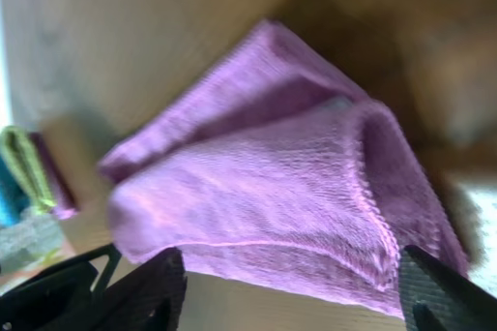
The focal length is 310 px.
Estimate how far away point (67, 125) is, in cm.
38.4
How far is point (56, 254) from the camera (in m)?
0.980
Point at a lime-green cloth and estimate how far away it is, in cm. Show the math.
Position in the image: (15, 146)
Edges: (6, 127), (48, 211)
Apparent span = √((48 − 6)² + (211 − 127)²) = 94 px
Physical span ≈ 14.9 cm
Depth = focal length × physical span / apparent span = 310 × 14.9 / 94 = 49.1 cm
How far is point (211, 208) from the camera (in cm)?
19.2
